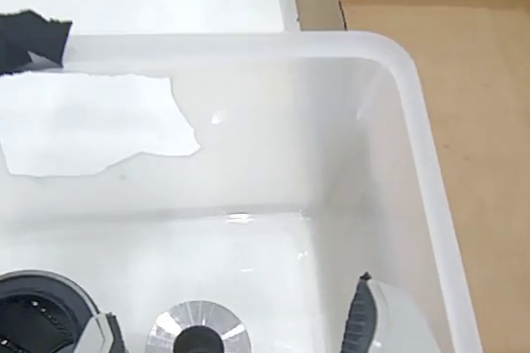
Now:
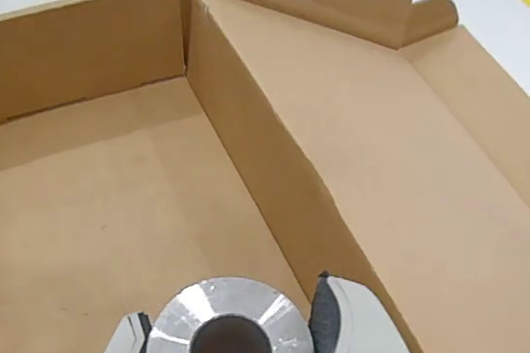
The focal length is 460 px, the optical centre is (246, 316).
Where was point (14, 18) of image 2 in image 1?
out of view
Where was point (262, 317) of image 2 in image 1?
moved
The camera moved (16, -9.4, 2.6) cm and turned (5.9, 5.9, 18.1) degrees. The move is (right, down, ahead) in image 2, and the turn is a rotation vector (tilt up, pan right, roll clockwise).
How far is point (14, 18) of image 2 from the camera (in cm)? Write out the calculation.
Match in image 1: out of view, so can't triangulate
Depth ≈ 25.4 cm
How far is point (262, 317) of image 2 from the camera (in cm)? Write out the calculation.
Match in image 1: it moved, so can't triangulate
Depth ≈ 11.4 cm
